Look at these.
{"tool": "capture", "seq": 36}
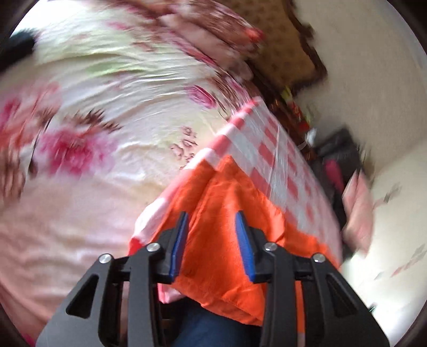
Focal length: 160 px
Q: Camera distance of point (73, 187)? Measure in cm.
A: It's about 18.2 cm away.
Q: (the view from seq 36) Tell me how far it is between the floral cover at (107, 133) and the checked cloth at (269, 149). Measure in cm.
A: Somewhere around 36.8 cm.
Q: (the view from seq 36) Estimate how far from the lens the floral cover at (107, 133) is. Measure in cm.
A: The floral cover at (107, 133) sits about 26.0 cm away.
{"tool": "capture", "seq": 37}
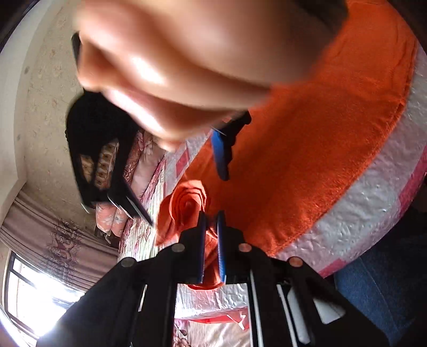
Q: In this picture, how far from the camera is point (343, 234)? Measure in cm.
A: Its depth is about 8.6 cm.
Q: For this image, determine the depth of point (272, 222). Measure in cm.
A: I'd estimate 14.4 cm.
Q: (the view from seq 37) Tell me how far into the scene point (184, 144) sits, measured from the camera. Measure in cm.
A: 42.3 cm.
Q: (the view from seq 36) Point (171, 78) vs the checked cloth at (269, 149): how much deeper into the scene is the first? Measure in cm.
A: Around 9.2 cm deeper.
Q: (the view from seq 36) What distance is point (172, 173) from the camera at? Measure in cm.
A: 32.9 cm, roughly.
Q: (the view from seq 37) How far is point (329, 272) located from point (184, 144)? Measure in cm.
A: Somewhere around 40.6 cm.
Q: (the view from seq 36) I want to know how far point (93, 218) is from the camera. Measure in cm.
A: 19.0 cm, roughly.
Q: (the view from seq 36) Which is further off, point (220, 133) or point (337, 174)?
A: Point (337, 174) is further away.
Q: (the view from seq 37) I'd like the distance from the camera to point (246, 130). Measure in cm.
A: Estimated at 22.9 cm.
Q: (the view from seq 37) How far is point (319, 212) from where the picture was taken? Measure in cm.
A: It's 10.9 cm away.
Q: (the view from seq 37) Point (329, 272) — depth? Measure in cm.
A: 8.8 cm from the camera.
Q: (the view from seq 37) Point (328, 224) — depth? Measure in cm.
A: Depth: 9.9 cm.
